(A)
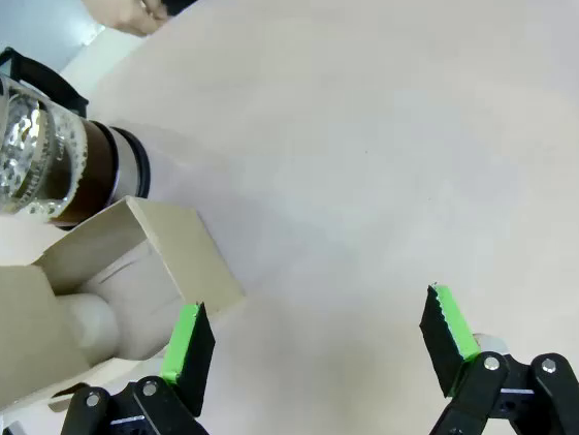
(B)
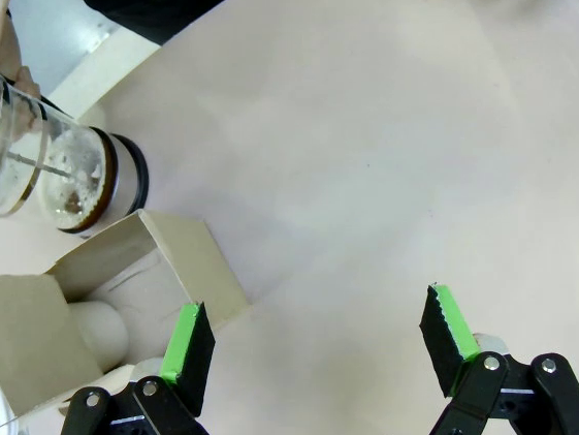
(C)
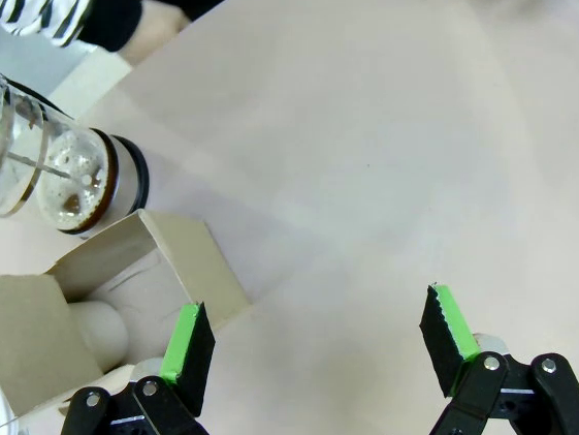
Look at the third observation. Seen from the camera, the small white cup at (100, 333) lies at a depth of 277 mm.
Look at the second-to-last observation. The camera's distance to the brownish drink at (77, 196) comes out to 239 mm.
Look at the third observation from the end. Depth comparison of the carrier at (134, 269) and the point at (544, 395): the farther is the carrier at (134, 269).
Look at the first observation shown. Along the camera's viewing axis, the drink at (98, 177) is 247 mm out.
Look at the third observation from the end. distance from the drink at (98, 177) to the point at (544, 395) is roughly 278 mm
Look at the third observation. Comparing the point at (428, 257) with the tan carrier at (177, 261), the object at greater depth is the point at (428, 257).
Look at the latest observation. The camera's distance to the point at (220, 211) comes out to 305 mm.
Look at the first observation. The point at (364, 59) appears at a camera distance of 285 mm.
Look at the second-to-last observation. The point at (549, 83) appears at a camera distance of 265 mm.
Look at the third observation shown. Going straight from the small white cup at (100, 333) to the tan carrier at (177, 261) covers 129 mm.
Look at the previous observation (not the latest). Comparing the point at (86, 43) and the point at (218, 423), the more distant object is the point at (86, 43).
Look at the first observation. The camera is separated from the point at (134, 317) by 297 mm.
